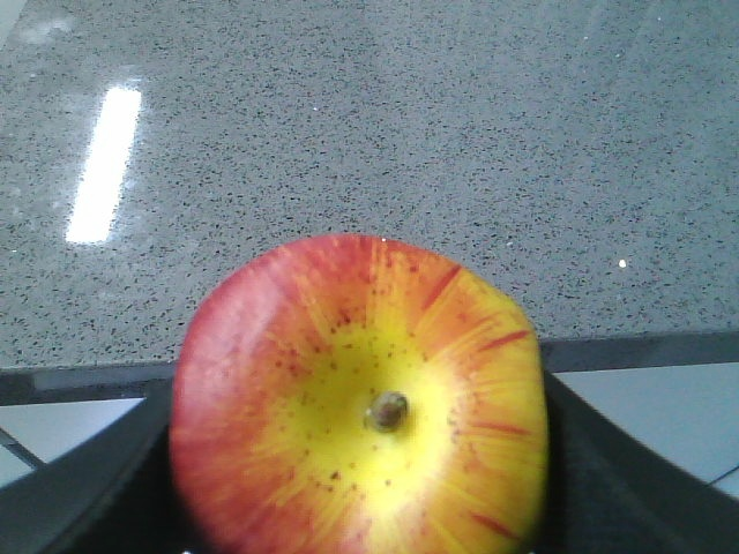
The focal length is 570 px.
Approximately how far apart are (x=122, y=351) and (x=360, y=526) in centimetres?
24.4

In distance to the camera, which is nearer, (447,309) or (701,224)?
(447,309)

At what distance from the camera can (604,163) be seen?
15.44 inches

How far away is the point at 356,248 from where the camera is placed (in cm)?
10.0

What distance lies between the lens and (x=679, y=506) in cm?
6.8

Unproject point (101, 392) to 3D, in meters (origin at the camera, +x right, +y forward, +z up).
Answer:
(-0.142, 0.306, -0.071)

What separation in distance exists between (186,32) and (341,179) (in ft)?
0.70

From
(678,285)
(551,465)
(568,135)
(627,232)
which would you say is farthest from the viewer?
(568,135)

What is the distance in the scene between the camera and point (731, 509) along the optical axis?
7.3 centimetres

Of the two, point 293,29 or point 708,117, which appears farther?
point 293,29

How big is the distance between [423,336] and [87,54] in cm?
45.4

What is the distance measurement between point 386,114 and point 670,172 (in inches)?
7.85

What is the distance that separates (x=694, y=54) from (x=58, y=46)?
51.7 centimetres

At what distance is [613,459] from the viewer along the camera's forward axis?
0.08m

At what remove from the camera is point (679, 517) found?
0.07m

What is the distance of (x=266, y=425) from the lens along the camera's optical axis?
86 millimetres

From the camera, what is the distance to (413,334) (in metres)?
0.09

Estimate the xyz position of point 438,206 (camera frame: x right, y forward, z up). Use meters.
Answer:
(0.045, 0.362, 0.034)

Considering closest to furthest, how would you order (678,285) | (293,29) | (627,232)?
(678,285) < (627,232) < (293,29)

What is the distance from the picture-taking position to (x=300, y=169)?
14.84 inches

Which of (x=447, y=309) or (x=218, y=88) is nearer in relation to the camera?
(x=447, y=309)

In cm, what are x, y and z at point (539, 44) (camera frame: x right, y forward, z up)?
(14.5, 48.1, 18.2)

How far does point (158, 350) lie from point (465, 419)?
0.24 metres
